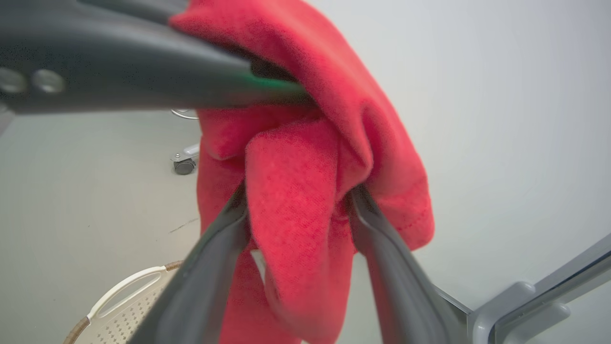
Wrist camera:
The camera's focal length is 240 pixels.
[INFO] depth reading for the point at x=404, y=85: 48.6 cm
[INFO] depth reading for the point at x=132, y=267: 51.1 cm
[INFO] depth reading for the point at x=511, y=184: 44.3 cm
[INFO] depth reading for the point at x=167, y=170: 76.6 cm
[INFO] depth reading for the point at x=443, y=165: 50.0 cm
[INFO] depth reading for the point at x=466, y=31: 40.0 cm
